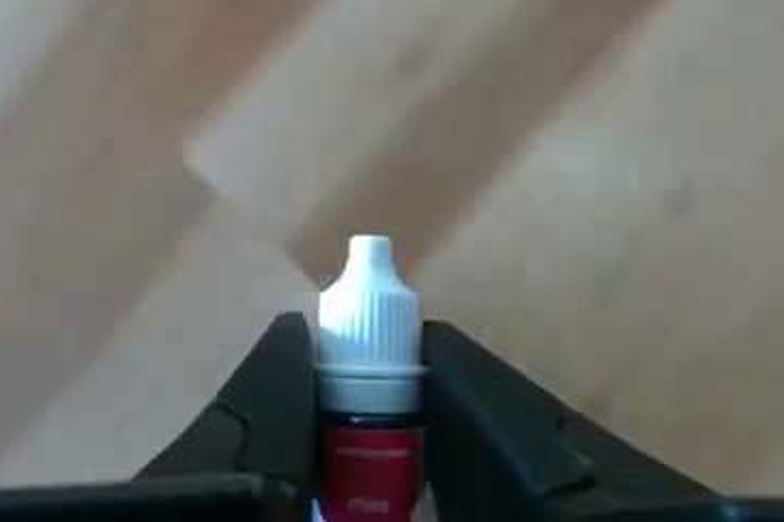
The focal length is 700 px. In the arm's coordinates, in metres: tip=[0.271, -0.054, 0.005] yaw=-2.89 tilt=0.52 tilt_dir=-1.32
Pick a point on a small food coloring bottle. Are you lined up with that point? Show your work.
Small food coloring bottle: at (368, 411)
Spot straight below the gripper: (389, 362)
Offset right in the picture: about -0.004 m
Offset up in the picture: about -0.006 m
Picture right, in the arm's axes = (cos(yaw), sin(yaw)) = (cos(-2.89), sin(-2.89)) = (-0.969, -0.249)
Picture up, in the arm's axes = (-sin(yaw), cos(yaw)) = (0.249, -0.969)
Move = offset right * picture right + offset up * picture up = -0.004 * (-0.969, -0.249) + (-0.006) * (0.249, -0.969) = (0.002, 0.007) m
Goal = tip + move = (0.271, -0.054) + (0.002, 0.007) = (0.273, -0.047) m
Length of the move = sqrt(0.002^2 + 0.007^2) = 0.007 m
Lined up (within 0.02 m)? 0.007 < 0.02, so yes
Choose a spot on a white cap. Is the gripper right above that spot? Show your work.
White cap: at (368, 301)
Spot straight below the gripper: (389, 362)
Offset right in the picture: about -0.004 m
Offset up in the picture: about 0.008 m
Picture right, in the arm's axes = (cos(yaw), sin(yaw)) = (cos(-2.89), sin(-2.89)) = (-0.969, -0.249)
Picture up, in the arm's axes = (-sin(yaw), cos(yaw)) = (0.249, -0.969)
Move = offset right * picture right + offset up * picture up = -0.004 * (-0.969, -0.249) + 0.008 * (0.249, -0.969) = (0.006, -0.007) m
Goal = tip + move = (0.271, -0.054) + (0.006, -0.007) = (0.277, -0.061) m
Length of the move = sqrt(0.006^2 + (-0.007)^2) = 0.009 m
Lined up (within 0.02 m)? 0.009 < 0.02, so yes
